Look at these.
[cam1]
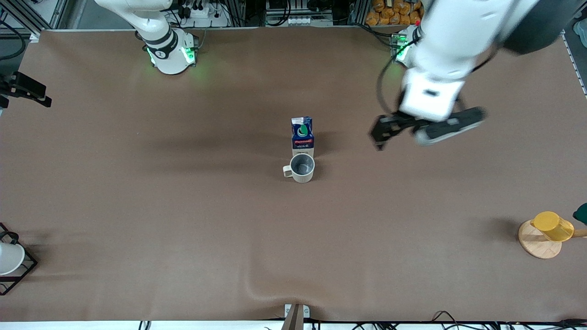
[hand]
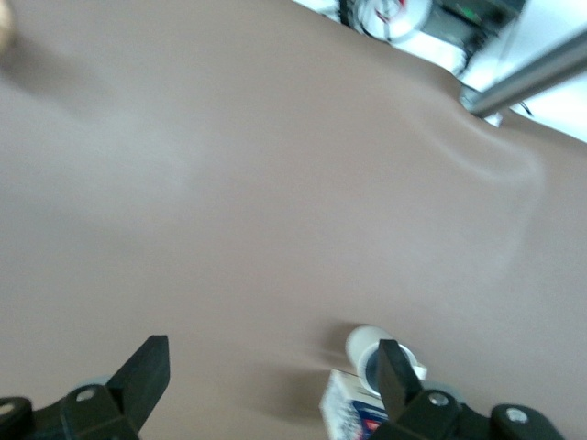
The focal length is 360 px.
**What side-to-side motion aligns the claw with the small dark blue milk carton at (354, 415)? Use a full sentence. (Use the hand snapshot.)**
With respect to the gripper tips, the lateral displacement of the small dark blue milk carton at (354, 415) is 9.0 centimetres right.

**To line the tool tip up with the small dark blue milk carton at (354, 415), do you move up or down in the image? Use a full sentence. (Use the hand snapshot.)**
Seen from the hand camera, aiming at the small dark blue milk carton at (354, 415) calls for a shift down.

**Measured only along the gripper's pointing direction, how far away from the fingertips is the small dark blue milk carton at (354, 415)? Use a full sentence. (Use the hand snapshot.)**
Along the gripper's pointing direction, the small dark blue milk carton at (354, 415) lies ahead of the fingertips by 30.3 centimetres.

